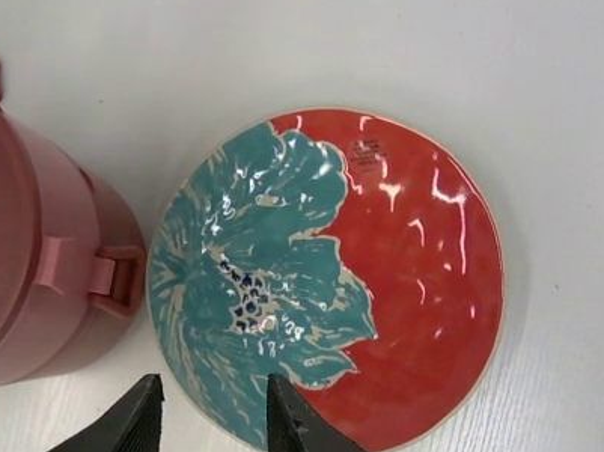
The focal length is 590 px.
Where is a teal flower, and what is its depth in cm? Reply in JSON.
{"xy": [256, 297], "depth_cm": 37.6}
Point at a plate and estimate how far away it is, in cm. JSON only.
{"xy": [326, 255], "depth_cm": 37.0}
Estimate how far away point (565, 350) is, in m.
0.349
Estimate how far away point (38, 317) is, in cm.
25.9
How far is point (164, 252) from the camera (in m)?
0.377
